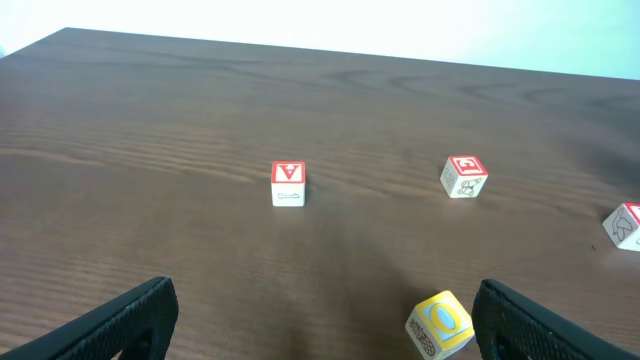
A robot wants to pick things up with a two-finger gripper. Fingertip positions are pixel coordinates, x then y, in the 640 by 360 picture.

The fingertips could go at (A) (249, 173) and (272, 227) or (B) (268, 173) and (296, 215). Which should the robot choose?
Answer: B

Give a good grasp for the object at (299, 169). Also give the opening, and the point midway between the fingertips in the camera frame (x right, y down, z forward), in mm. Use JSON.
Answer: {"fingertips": [[261, 189], [314, 190]], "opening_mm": 50, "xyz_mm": [-33, 9, 312]}

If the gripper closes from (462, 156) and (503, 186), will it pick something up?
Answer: No

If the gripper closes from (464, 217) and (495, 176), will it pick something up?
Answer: No

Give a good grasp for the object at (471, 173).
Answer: [[441, 167], [483, 198]]

